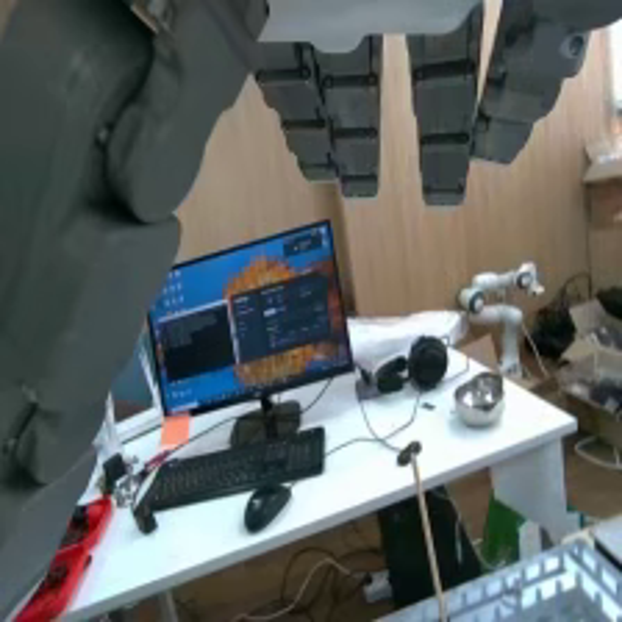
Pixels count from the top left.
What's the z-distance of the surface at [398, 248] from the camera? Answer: 259.5 centimetres.
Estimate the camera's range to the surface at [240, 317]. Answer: 105.7 centimetres.
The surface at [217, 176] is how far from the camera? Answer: 263.5 centimetres.
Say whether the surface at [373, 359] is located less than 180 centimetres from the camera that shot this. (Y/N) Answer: Y.
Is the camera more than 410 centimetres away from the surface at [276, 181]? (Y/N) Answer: N.
